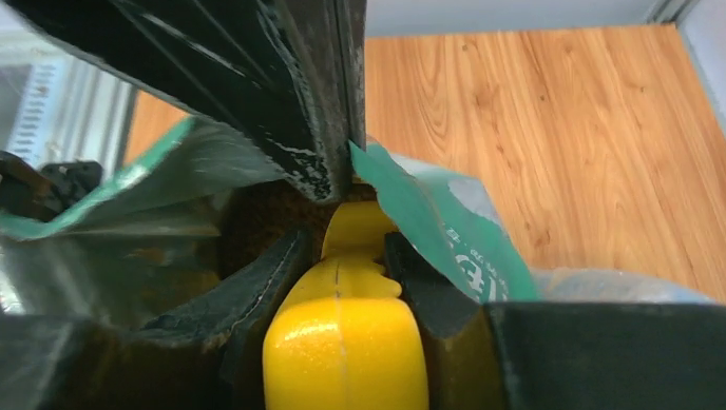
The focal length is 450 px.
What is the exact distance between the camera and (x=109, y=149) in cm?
52.9

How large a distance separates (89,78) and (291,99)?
1.969ft

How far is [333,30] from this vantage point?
0.263ft

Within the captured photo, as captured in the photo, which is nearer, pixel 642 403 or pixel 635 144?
pixel 642 403

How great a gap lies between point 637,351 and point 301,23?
6.2 centimetres

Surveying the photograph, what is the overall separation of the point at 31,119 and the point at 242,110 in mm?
588

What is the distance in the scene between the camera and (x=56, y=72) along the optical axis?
57.0 centimetres

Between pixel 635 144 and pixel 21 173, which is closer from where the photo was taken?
pixel 21 173

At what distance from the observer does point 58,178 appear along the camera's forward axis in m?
0.496

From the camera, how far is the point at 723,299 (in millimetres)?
451

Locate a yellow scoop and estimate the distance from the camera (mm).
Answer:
(344,362), 63 mm

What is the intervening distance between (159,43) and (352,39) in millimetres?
42

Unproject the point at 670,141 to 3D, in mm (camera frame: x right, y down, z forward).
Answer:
(360, -74, 520)

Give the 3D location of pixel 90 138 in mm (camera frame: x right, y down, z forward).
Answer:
(-324, -79, 533)

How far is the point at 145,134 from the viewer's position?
0.537 meters

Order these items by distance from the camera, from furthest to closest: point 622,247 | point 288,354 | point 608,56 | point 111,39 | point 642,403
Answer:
point 608,56
point 622,247
point 111,39
point 288,354
point 642,403

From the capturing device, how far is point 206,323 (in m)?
0.076

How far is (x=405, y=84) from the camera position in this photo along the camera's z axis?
558 mm
